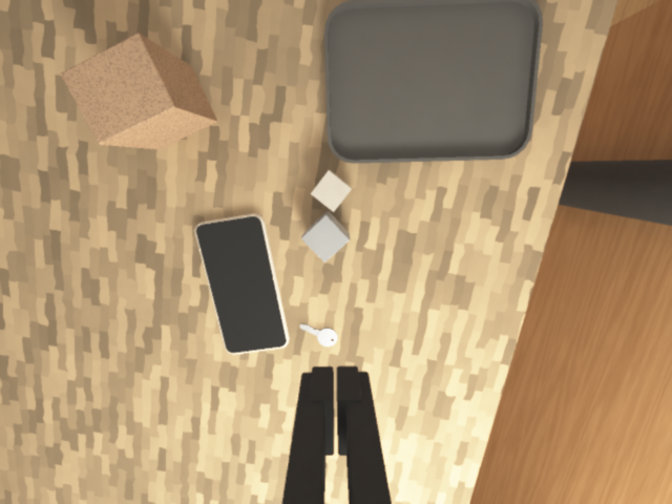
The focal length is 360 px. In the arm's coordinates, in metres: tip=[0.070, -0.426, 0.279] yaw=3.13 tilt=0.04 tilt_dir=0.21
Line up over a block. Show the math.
Block: at (326, 236)
Spot straight below the gripper: (343, 236)
Offset right in the image ≈ -0.018 m
Offset up in the image ≈ 0.000 m
Image right, in the arm's axes = (cos(yaw), sin(yaw)) = (cos(3.13), sin(3.13)) = (-1.000, 0.012)
Image up, in the arm's axes = (-sin(yaw), cos(yaw)) = (-0.012, -1.000)
Move = offset right · image right + offset up · image up = -0.018 · (-1.000, 0.012) + 0.000 · (-0.012, -1.000) = (0.018, 0.000) m
Goal = tip + move = (0.070, -0.426) + (0.018, 0.000) = (0.088, -0.426) m
Distance to move = √(0.018² + 0.000²) = 0.018 m
Lined up before moving (within 0.02 m)? 0.018 < 0.02, so yes
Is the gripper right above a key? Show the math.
Key: at (321, 334)
Spot straight below the gripper: (343, 236)
Offset right in the image ≈ -0.027 m
Offset up in the image ≈ -0.124 m
Image right, in the arm's axes = (cos(yaw), sin(yaw)) = (cos(3.13), sin(3.13)) = (-1.000, 0.012)
Image up, in the arm's axes = (-sin(yaw), cos(yaw)) = (-0.012, -1.000)
Move = offset right · image right + offset up · image up = -0.027 · (-1.000, 0.012) + (-0.124) · (-0.012, -1.000) = (0.028, 0.124) m
Goal = tip + move = (0.070, -0.426) + (0.028, 0.124) = (0.098, -0.302) m
Distance to move = √(0.028² + 0.124²) = 0.127 m
Lined up (within 0.02 m)? 0.127 ≥ 0.02, so no
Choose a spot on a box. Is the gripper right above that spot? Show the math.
Box: at (139, 96)
Spot straight below the gripper: (343, 236)
Offset right in the image ≈ -0.157 m
Offset up in the image ≈ 0.123 m
Image right, in the arm's axes = (cos(yaw), sin(yaw)) = (cos(3.13), sin(3.13)) = (-1.000, 0.012)
Image up, in the arm's axes = (-sin(yaw), cos(yaw)) = (-0.012, -1.000)
Move = offset right · image right + offset up · image up = -0.157 · (-1.000, 0.012) + 0.123 · (-0.012, -1.000) = (0.156, -0.125) m
Goal = tip + move = (0.070, -0.426) + (0.156, -0.125) = (0.226, -0.551) m
Distance to move = √(0.156² + (-0.125)²) = 0.200 m
Lined up (within 0.02 m)? 0.200 ≥ 0.02, so no
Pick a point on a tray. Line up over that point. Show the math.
Tray: at (431, 79)
Spot straight below the gripper: (343, 236)
Offset right in the image ≈ 0.086 m
Offset up in the image ≈ 0.151 m
Image right, in the arm's axes = (cos(yaw), sin(yaw)) = (cos(3.13), sin(3.13)) = (-1.000, 0.012)
Image up, in the arm's axes = (-sin(yaw), cos(yaw)) = (-0.012, -1.000)
Move = offset right · image right + offset up · image up = 0.086 · (-1.000, 0.012) + 0.151 · (-0.012, -1.000) = (-0.088, -0.150) m
Goal = tip + move = (0.070, -0.426) + (-0.088, -0.150) = (-0.018, -0.576) m
Distance to move = √((-0.088)² + (-0.150)²) = 0.174 m
Lined up before moving (within 0.02 m)? 0.174 ≥ 0.02, so no
